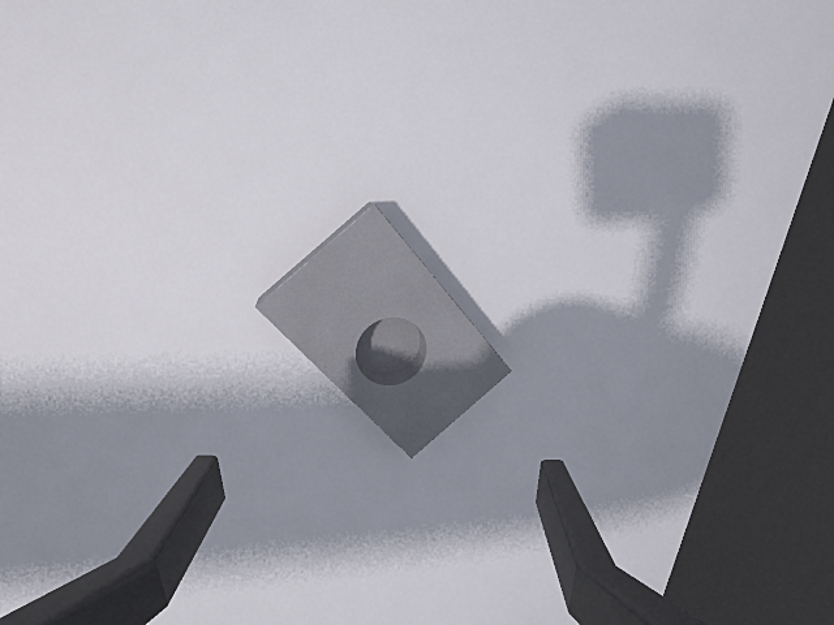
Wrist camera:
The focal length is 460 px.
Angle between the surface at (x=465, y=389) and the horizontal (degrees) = 0
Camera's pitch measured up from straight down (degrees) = 20
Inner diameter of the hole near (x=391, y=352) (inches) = 1
